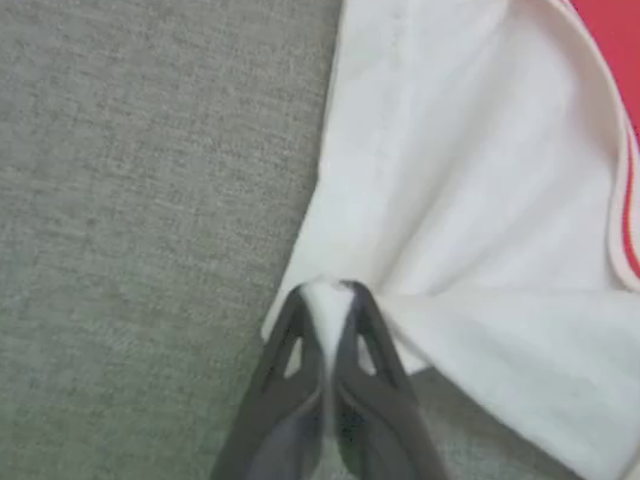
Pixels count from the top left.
What depth does the camera see point <198, 122> at in inches? Answer: 5.1 in
Can you tell how far point <185, 326> is from the camera in inches? Answer: 4.4 in
Point <324, 200> further away than point <504, 79>? Answer yes or no. Answer: no
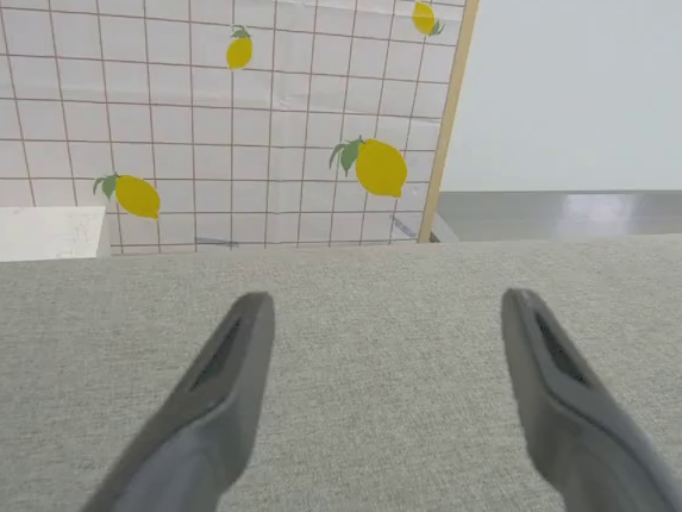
What depth does the camera see the lemon-print tiled wall at pixel <23, 39> at in inches? Answer: 25.9 in
Can you tell how far point <55, 319> is from the camera in inches? Answer: 9.7 in
Point <535, 353> further away than point <475, 495>? Answer yes or no. Answer: no
